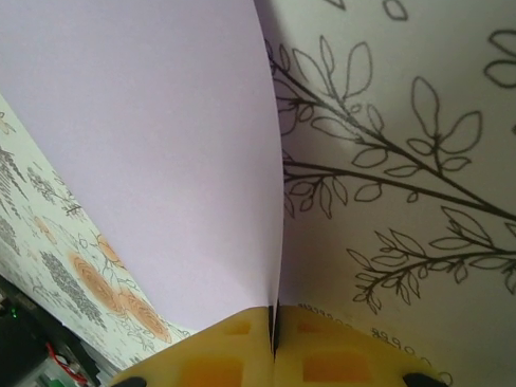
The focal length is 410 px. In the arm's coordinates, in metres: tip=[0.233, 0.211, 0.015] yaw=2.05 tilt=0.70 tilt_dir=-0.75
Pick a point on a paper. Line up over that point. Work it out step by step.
Paper: pixel (113, 30)
Spot straight below the gripper: (290, 307)
Error right in the picture ~ -0.041 m
Error up in the picture ~ 0.058 m
Picture right, in the arm's axes = (cos(yaw), sin(yaw)) = (cos(2.05), sin(2.05)) = (-0.461, 0.887)
Picture up, in the arm's axes = (-sin(yaw), cos(yaw)) = (-0.887, -0.461)
Move = error right * picture right + error up * picture up = -0.041 * (-0.461, 0.887) + 0.058 * (-0.887, -0.461) = (-0.033, -0.063) m
New position = tip + move = (0.233, 0.211) + (-0.033, -0.063) = (0.200, 0.148) m
Distance to move = sqrt((-0.033)**2 + (-0.063)**2) = 0.071 m
Lined up before the move (within 0.02 m)? 0.071 >= 0.02, so no
